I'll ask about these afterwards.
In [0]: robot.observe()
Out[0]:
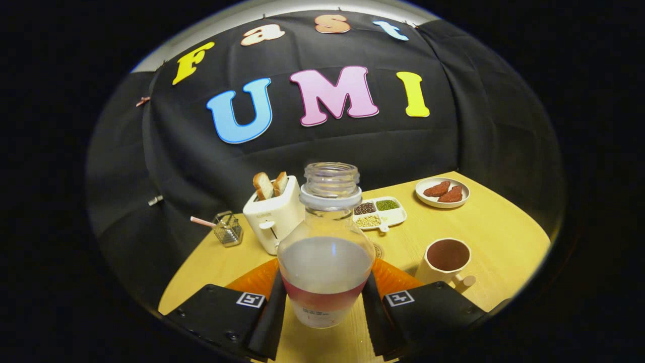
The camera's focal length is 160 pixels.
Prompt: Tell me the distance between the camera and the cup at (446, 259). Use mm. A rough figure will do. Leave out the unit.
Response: 214

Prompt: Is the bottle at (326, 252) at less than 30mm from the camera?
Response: no

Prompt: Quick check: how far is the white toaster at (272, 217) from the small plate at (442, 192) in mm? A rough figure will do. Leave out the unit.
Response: 557

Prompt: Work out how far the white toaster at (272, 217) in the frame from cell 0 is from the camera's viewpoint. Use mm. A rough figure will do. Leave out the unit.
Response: 336

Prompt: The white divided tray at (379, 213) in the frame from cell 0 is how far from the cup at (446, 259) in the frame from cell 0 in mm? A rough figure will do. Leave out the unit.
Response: 263

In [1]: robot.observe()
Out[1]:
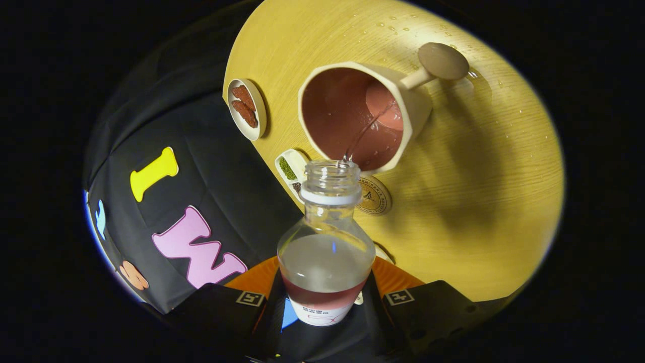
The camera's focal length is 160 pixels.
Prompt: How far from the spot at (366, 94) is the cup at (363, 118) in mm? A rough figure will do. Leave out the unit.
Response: 31

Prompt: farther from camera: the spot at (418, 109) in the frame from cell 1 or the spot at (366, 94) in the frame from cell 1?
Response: spot at (366, 94) in the frame from cell 1

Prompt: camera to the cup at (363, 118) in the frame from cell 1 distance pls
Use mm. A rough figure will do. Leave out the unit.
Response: 149

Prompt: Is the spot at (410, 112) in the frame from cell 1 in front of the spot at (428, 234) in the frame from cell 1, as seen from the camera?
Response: yes

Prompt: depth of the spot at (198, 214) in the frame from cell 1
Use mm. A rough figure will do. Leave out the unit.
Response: 499

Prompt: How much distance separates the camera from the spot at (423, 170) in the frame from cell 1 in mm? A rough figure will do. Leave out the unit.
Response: 178

